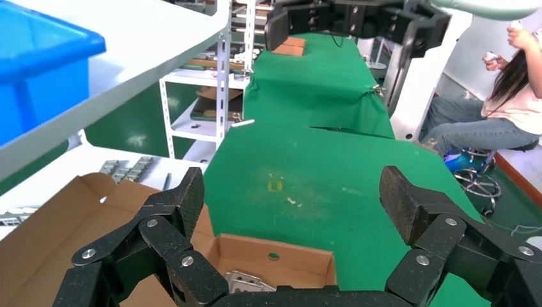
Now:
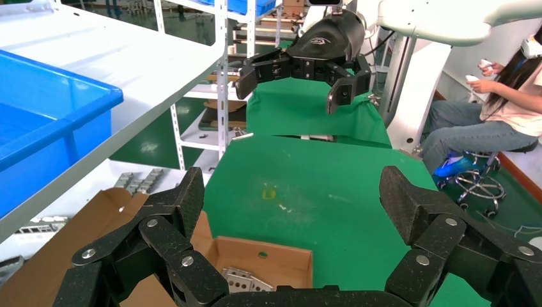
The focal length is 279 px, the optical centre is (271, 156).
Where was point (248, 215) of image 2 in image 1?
[253, 209]
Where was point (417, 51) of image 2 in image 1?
hidden
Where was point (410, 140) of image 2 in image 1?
[409, 136]
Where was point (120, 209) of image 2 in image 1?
[102, 199]
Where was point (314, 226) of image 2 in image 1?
[329, 222]
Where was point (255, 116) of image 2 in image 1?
[253, 105]
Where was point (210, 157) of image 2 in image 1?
[203, 148]
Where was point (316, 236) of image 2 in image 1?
[332, 234]
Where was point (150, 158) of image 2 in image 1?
[137, 147]
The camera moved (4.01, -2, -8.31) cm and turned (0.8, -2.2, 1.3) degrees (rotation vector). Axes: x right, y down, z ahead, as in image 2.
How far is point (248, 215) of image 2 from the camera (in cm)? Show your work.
Same point in image 1: (253, 209)
Lens distortion: small
With the camera's turn undone = (253, 209) rotated by (-0.8, 2.2, -1.3) degrees = (265, 213)
Parallax in x = 265 − 248 = 17 px
Pixels from centre = 265 − 271 = -6 px
Depth = (focal length × move right − pixels from centre × move ahead) ÷ parallax = (279 × 4.01 − (-6) × (-8.31)) ÷ 17 = (1118.79 − 49.86) ÷ 17 = 1068.93 ÷ 17 = 62.9 cm
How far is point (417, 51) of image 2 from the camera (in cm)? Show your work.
Same point in image 1: hidden, so can't triangulate
Depth by eye ≈ 163.0 cm
